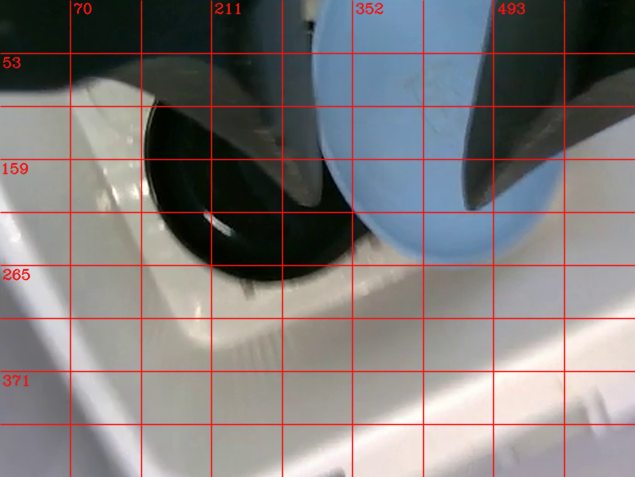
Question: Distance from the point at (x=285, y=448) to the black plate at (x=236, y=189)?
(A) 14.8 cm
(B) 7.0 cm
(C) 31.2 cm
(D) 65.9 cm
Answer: A

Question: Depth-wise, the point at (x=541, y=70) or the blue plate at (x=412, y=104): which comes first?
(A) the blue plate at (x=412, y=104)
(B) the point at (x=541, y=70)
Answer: B

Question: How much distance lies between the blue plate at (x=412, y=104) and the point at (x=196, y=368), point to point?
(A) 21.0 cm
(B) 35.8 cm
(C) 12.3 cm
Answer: A

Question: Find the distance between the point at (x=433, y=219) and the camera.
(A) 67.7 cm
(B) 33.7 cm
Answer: B

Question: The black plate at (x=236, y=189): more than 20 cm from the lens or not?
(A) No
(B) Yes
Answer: B

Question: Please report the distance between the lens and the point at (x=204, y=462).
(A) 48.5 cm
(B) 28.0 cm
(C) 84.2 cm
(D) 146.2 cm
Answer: B

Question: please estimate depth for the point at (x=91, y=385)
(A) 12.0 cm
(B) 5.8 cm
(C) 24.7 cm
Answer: C

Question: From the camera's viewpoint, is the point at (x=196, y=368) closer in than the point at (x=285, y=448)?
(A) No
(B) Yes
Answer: A

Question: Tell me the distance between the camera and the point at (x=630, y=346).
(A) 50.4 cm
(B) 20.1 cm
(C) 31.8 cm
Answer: A

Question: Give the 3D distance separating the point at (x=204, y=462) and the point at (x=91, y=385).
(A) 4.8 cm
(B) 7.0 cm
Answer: B

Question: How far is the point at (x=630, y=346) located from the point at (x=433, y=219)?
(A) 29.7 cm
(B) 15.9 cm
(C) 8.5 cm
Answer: A

